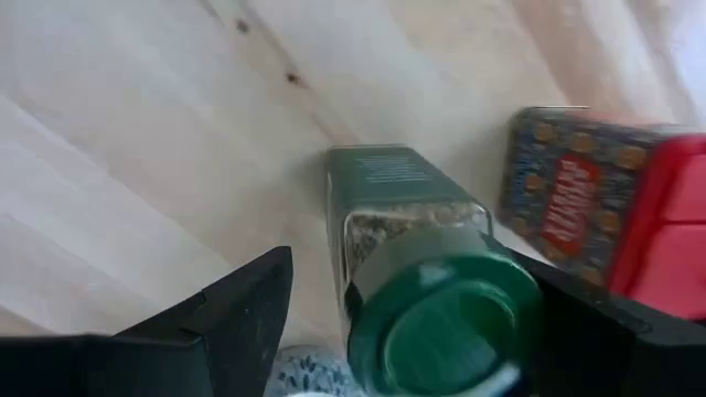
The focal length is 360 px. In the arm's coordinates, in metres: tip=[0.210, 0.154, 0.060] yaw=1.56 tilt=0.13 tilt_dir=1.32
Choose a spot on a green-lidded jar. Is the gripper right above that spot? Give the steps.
Green-lidded jar: at (425, 277)
Going straight down, the gripper lands at: (394, 260)
Offset right in the image: about -0.003 m
Offset up in the image: about 0.020 m, after correcting for the viewing angle (in raw pixels, the point is below the landing spot)
Image right, in the arm's axes = (cos(yaw), sin(yaw)) = (cos(1.56), sin(1.56)) = (0.011, 1.000)
Image up, in the arm's axes = (-sin(yaw), cos(yaw)) = (-1.000, 0.011)
Move = offset right * image right + offset up * image up = -0.003 * (0.011, 1.000) + 0.020 * (-1.000, 0.011) = (-0.020, -0.003) m
New position = tip + move = (0.210, 0.154) + (-0.020, -0.003) = (0.190, 0.151) m
Distance to move = sqrt((-0.020)^2 + (-0.003)^2) = 0.02022 m
Lined up (within 0.02 m)? 0.02022 >= 0.02, so no
